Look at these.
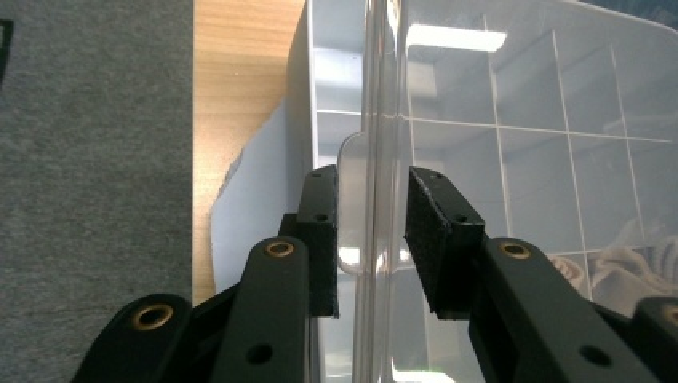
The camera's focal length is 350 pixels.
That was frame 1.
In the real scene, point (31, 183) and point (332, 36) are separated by 82 cm, point to point.
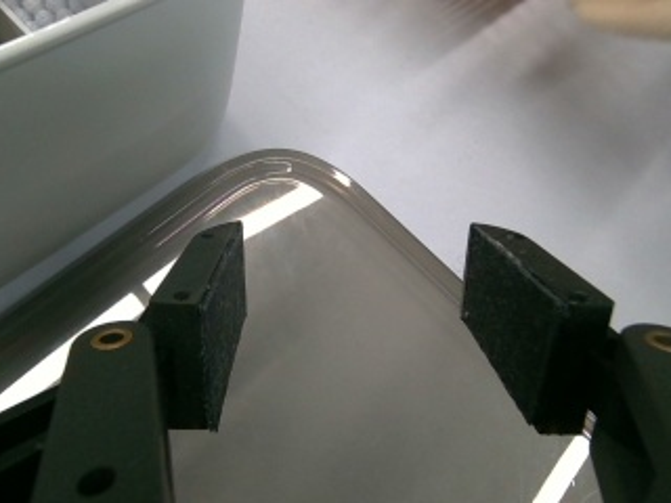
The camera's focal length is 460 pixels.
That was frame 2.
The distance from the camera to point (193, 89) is 12 cm.
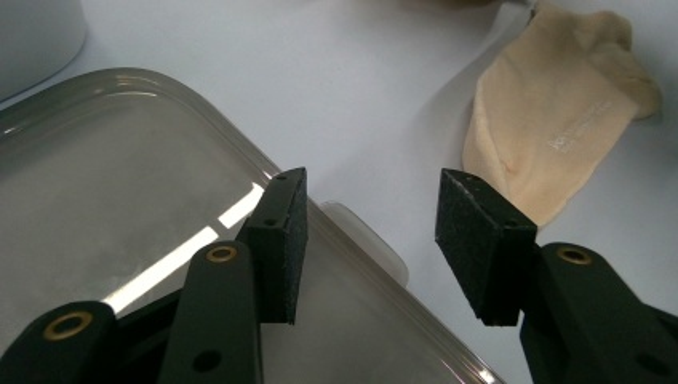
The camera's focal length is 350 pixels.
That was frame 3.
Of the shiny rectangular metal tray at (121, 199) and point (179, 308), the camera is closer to point (179, 308).
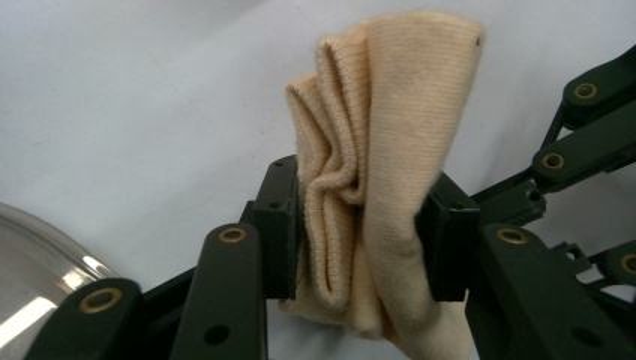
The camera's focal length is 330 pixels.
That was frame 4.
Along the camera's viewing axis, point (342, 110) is 8 cm out.
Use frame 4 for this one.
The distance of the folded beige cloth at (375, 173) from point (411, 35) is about 3 cm.
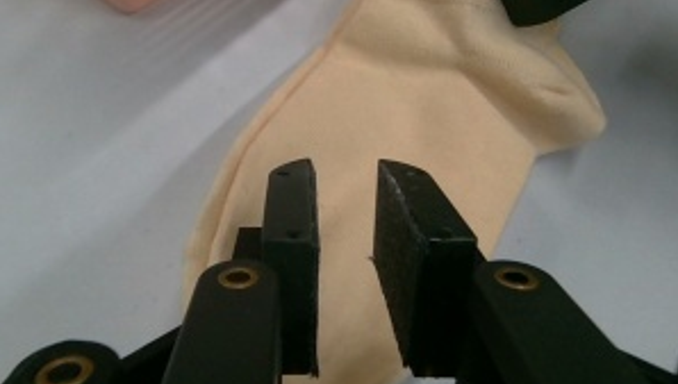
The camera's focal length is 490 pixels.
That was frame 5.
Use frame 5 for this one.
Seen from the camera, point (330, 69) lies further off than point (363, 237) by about 3 cm.
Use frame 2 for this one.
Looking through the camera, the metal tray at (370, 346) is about 14 cm away.
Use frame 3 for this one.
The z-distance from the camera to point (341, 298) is 12 cm.
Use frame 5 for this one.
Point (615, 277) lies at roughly 18 cm from the camera.
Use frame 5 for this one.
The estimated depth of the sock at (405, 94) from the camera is 18 cm.
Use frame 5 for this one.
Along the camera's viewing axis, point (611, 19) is 25 cm out.
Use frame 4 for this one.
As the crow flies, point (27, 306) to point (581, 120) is 16 cm.
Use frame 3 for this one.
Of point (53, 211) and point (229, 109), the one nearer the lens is point (53, 211).
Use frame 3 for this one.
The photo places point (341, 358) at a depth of 11 cm.
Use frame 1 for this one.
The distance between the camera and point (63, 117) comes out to 77 cm.
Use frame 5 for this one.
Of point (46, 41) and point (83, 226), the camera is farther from point (46, 41).
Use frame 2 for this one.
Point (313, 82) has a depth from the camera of 18 cm.
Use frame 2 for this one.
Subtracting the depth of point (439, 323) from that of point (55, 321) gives -3 cm.
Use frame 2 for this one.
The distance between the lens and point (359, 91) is 19 cm.
